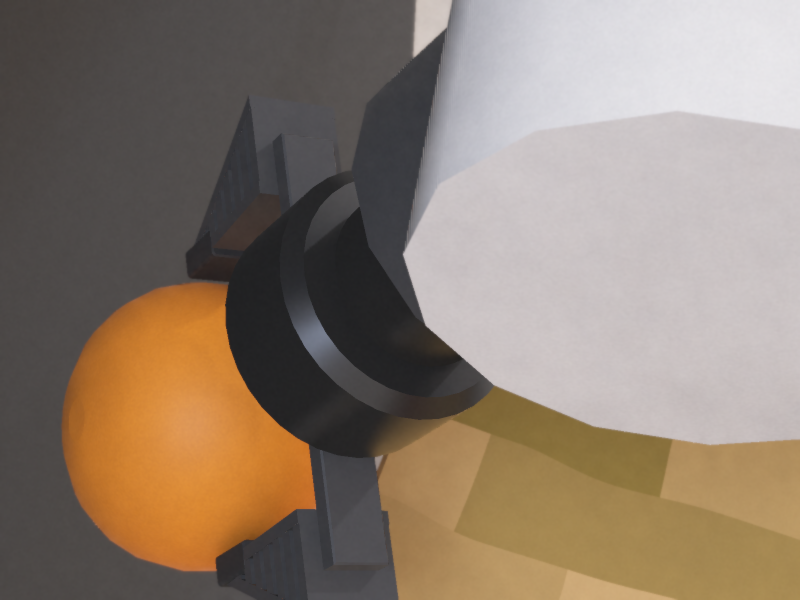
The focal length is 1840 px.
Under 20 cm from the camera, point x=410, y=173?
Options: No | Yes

No

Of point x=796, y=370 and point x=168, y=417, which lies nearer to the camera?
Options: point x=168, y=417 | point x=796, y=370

point x=796, y=370

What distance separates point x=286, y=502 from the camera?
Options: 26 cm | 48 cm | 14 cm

48 cm

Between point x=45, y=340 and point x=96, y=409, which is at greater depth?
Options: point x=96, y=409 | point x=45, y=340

point x=45, y=340

